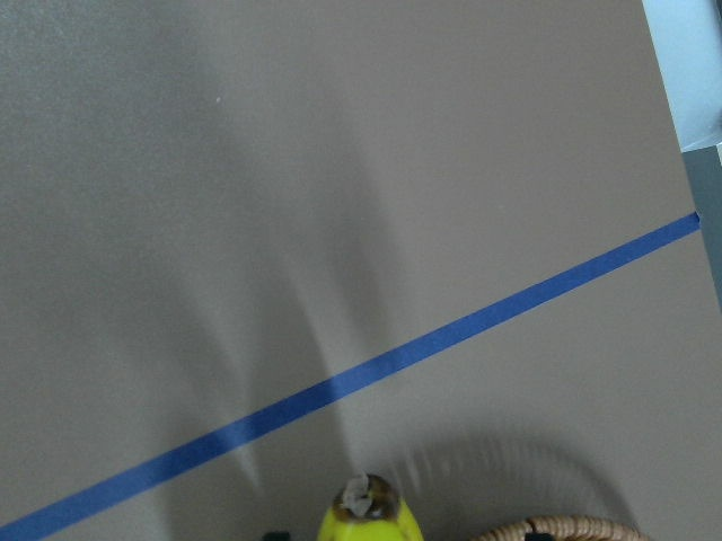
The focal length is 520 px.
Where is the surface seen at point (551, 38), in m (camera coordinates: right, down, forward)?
(0.093, -0.113, 0.255)

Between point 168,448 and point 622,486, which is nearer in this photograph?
point 168,448

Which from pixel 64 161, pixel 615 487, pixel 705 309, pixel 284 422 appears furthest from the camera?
pixel 705 309

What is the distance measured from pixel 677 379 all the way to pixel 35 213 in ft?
1.03

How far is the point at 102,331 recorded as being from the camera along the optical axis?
18.7cm

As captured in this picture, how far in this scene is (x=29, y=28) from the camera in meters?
0.18

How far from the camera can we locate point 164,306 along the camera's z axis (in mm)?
194

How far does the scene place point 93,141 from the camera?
0.610 ft

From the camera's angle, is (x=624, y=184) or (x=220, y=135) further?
(x=624, y=184)

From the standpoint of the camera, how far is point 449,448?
23.6 cm

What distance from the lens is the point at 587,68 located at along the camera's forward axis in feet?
0.86

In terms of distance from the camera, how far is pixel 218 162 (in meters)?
0.20

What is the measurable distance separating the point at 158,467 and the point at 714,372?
295 mm

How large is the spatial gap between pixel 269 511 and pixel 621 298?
0.658 ft

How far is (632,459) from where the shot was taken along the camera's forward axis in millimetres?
274

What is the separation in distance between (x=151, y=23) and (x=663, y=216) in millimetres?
264

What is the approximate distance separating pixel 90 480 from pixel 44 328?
0.06 m

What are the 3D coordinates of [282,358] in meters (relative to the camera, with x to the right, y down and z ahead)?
(-0.032, 0.036, 0.209)

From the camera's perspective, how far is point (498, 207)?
0.24 metres

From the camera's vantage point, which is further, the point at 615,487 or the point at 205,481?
the point at 615,487

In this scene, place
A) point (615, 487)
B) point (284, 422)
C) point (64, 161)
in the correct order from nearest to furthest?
point (64, 161) → point (284, 422) → point (615, 487)

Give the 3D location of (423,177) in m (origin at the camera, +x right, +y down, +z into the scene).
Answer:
(0.028, -0.041, 0.231)
